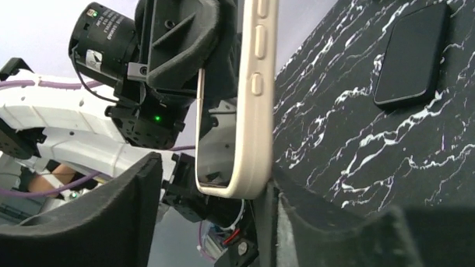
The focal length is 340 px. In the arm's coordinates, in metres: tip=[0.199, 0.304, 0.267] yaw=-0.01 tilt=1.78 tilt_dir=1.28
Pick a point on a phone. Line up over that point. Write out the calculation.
Phone: at (418, 37)
Going straight down, the gripper lands: below the image
Error right in the image ≈ 0.135 m
Error up in the image ≈ 0.297 m
Image right, in the arm's axes = (cos(yaw), sin(yaw)) = (cos(-0.01), sin(-0.01)) = (1.000, -0.010)
Image up, in the arm's axes = (-sin(yaw), cos(yaw)) = (0.010, 1.000)
Move = error right · image right + error up · image up = 0.135 · (1.000, -0.010) + 0.297 · (0.010, 1.000) = (0.138, 0.296) m
Target = tip + move = (0.199, 0.304) + (0.138, 0.296) = (0.337, 0.600) m
Length of the move = √(0.138² + 0.296²) = 0.327 m
Lined up to begin with (within 0.02 m)? 0.327 ≥ 0.02, so no
